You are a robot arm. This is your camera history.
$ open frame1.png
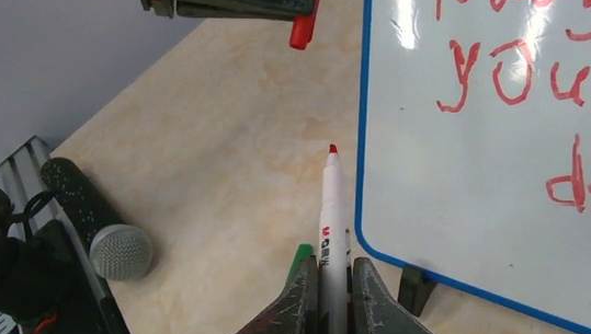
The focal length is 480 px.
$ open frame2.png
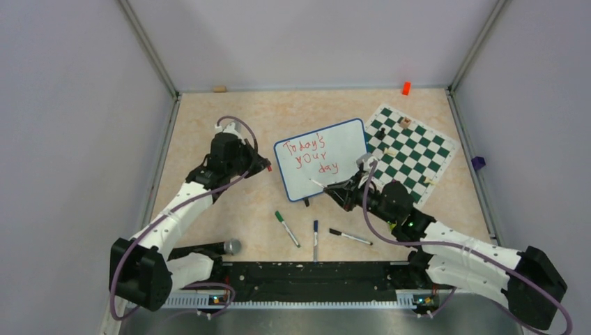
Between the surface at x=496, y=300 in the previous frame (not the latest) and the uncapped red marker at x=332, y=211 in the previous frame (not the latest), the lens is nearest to the uncapped red marker at x=332, y=211 in the previous frame (not the latest).
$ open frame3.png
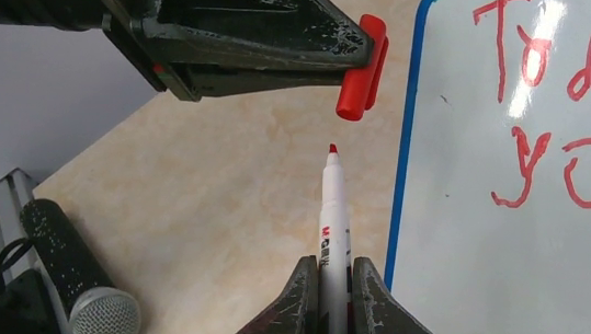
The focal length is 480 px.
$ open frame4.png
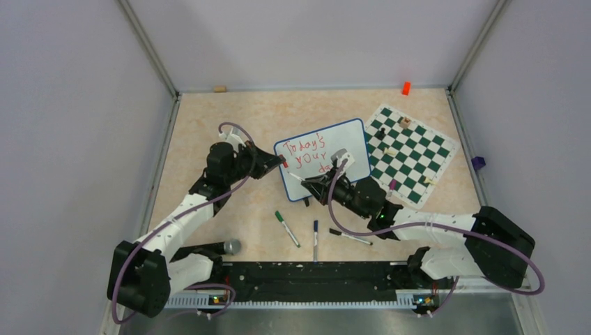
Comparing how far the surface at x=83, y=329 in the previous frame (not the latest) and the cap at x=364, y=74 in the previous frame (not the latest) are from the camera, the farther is the surface at x=83, y=329 in the previous frame (not the latest).
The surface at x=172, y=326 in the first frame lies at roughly 40 cm from the camera.
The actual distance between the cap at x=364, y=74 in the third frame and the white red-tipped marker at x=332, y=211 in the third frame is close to 6 cm.
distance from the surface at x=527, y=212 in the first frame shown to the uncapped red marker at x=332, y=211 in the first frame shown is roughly 14 cm
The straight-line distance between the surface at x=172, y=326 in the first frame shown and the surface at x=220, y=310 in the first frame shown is 5 cm.
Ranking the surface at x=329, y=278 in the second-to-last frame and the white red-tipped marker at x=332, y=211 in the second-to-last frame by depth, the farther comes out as the white red-tipped marker at x=332, y=211 in the second-to-last frame.
